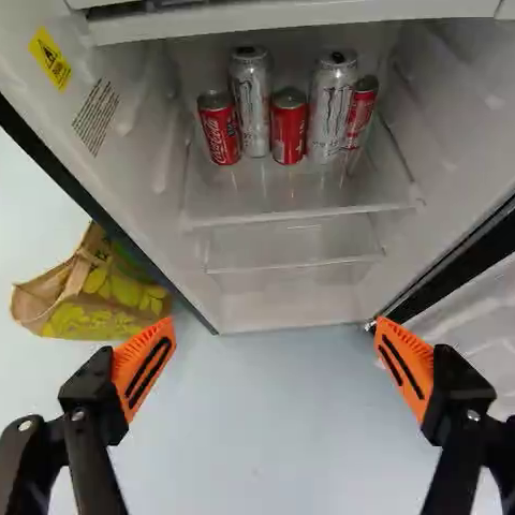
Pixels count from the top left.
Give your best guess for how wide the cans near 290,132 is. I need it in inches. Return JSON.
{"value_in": 2}

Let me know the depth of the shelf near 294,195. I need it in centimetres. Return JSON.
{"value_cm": 59}

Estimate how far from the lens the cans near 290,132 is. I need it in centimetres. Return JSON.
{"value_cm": 41}

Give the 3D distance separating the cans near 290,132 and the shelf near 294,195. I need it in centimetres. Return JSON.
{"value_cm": 19}

